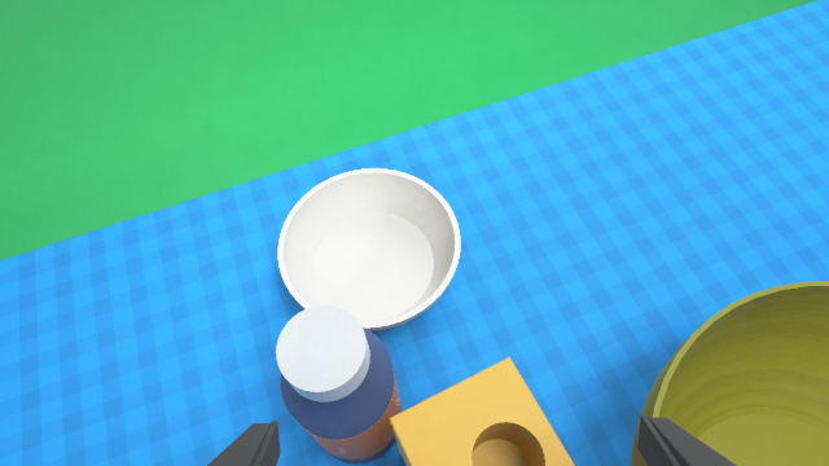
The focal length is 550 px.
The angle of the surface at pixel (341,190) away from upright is 19 degrees.
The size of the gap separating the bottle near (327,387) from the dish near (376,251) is 1.5 centimetres.
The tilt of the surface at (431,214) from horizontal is 66 degrees.
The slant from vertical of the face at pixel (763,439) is 90 degrees.
